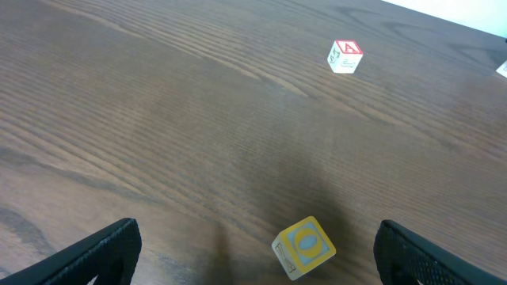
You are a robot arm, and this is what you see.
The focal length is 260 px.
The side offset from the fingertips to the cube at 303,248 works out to 3 cm to the right.
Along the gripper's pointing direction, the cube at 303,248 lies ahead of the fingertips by 5 cm.
